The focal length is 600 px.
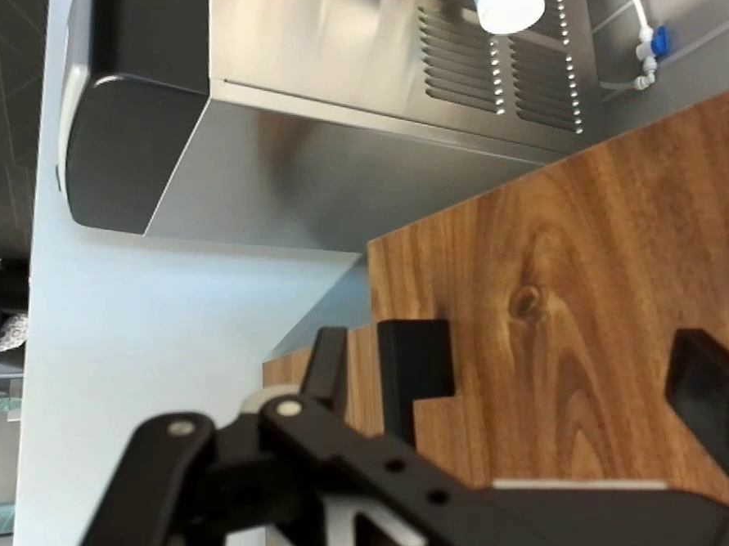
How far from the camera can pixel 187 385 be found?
0.859m

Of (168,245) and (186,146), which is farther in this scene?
(168,245)

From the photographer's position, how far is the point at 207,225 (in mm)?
748

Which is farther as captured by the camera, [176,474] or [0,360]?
[0,360]

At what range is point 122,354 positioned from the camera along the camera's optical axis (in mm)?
831

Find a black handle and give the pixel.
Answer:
(417, 364)

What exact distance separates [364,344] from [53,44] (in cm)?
71.1

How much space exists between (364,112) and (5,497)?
657.0 cm

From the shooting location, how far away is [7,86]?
8.596 feet

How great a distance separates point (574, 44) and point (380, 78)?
11.64 inches

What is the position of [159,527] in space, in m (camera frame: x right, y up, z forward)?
(-0.028, -0.036, 0.085)

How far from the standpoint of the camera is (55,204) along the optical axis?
2.760 feet

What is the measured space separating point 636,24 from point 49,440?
0.892 m

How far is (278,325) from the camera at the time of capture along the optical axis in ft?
3.070

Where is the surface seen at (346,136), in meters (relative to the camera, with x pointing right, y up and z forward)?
(-0.016, 0.123, 0.541)

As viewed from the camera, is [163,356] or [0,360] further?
[0,360]

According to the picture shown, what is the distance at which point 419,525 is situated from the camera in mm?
78

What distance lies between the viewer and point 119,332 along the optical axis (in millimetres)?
837

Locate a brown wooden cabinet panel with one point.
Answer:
(585, 252)
